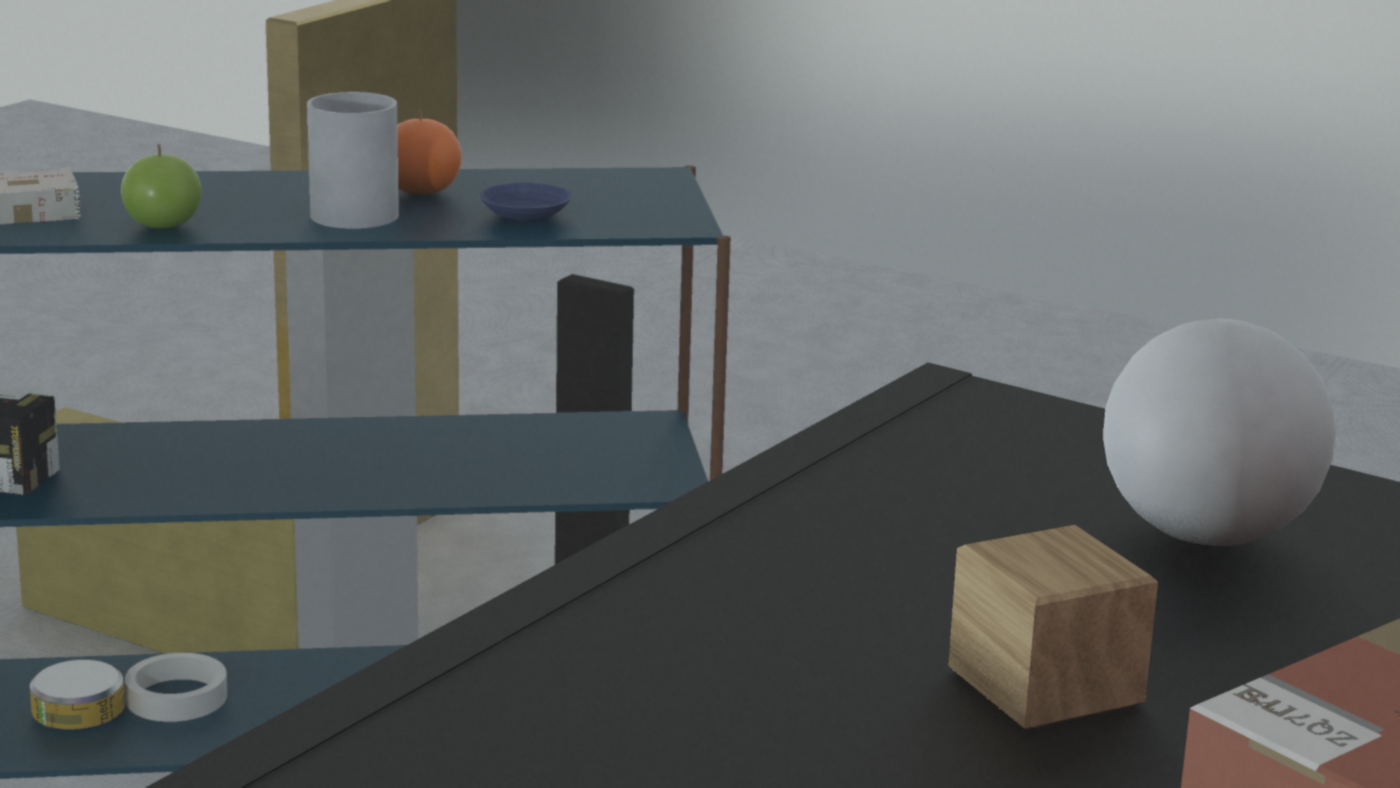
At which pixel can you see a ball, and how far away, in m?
(1219, 432), 0.579 m

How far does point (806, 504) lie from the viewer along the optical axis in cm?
62.9

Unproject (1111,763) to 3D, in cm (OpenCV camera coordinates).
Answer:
(8.6, 7.7, 50.6)

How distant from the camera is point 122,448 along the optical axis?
2.257 metres

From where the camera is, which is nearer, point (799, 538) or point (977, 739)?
point (977, 739)

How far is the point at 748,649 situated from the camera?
0.550 meters

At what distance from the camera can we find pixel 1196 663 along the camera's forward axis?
0.550 m

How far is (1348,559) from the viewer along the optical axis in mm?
606

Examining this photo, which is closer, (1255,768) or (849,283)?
(1255,768)

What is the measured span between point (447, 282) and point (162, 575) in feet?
2.322

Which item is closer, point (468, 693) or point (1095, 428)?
point (468, 693)

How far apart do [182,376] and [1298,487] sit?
4.119 m

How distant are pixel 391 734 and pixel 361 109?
1665 millimetres

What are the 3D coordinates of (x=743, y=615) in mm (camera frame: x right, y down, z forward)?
(10, 52, 567)

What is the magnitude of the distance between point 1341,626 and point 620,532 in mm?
176

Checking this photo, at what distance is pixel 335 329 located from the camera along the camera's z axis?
117.18 inches

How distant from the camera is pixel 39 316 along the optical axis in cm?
484.3

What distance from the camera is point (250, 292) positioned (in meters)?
5.021
